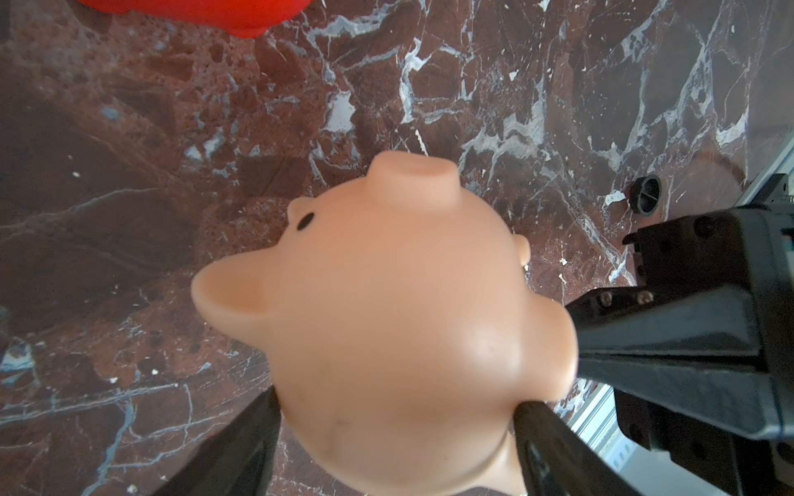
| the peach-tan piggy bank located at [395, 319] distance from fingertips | 4 centimeters |
